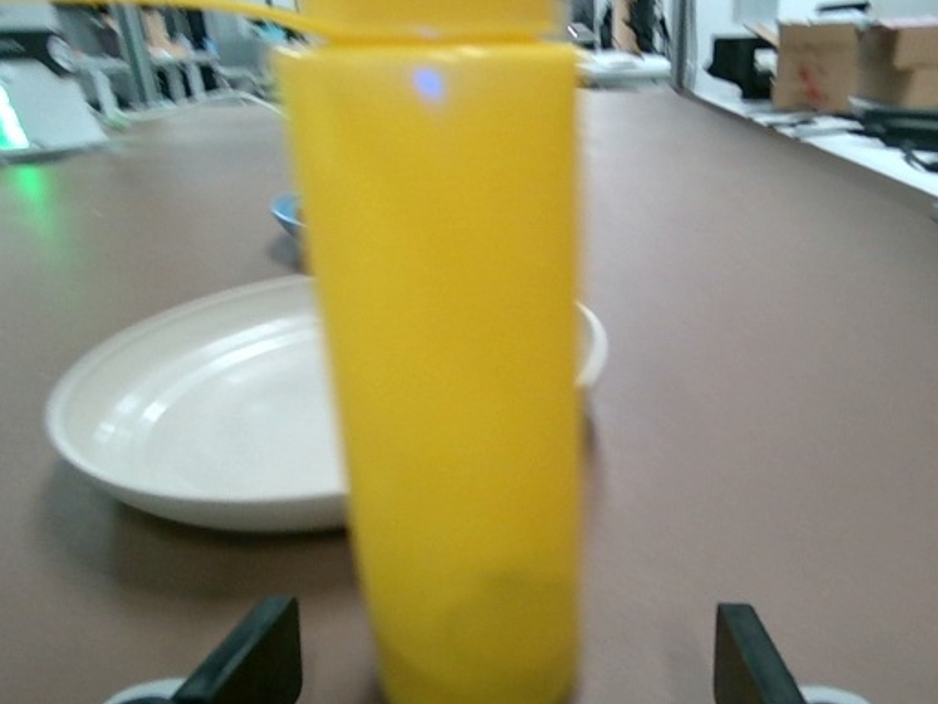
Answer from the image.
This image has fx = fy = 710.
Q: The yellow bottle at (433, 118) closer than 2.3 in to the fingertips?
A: no
